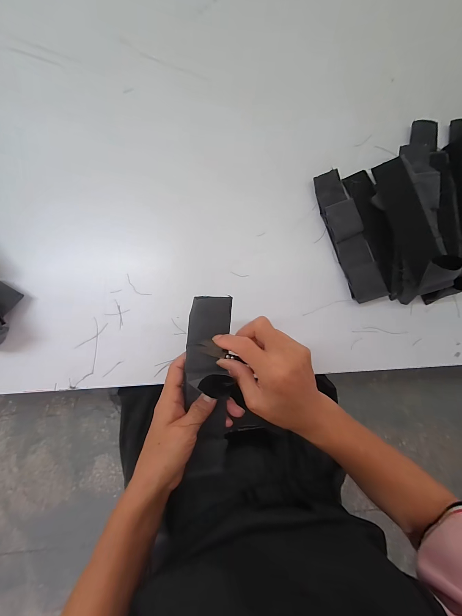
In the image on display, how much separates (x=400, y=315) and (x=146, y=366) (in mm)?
388

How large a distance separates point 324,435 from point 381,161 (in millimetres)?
393

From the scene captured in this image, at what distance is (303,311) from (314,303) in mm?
20

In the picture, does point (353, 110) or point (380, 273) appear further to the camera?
point (353, 110)

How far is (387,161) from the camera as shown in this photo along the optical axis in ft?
1.25

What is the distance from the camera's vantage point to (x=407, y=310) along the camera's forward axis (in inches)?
15.66

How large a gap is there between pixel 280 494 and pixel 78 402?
113.1 centimetres

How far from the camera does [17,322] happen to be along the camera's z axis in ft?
1.17

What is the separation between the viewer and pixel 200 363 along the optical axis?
265mm

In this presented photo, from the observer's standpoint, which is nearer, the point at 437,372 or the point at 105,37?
the point at 105,37

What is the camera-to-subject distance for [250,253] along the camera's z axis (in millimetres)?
380

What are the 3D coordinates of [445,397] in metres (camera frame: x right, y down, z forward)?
(0.951, 0.399, 1.140)

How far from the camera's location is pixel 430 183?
357mm

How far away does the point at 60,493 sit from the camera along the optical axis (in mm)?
1125

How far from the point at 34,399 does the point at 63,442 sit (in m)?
0.22

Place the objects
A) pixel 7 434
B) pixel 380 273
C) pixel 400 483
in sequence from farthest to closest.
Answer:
1. pixel 7 434
2. pixel 380 273
3. pixel 400 483

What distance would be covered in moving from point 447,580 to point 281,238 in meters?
0.38

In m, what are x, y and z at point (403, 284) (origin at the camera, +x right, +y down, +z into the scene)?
(0.244, -0.034, 0.363)

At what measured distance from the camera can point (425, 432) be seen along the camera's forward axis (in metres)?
1.18

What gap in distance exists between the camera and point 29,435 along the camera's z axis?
110.7cm

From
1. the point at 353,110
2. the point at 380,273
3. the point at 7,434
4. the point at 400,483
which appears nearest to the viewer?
the point at 400,483

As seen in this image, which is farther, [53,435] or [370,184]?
[53,435]

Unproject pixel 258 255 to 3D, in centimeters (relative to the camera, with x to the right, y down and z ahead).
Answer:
(4.1, -7.8, 38.0)
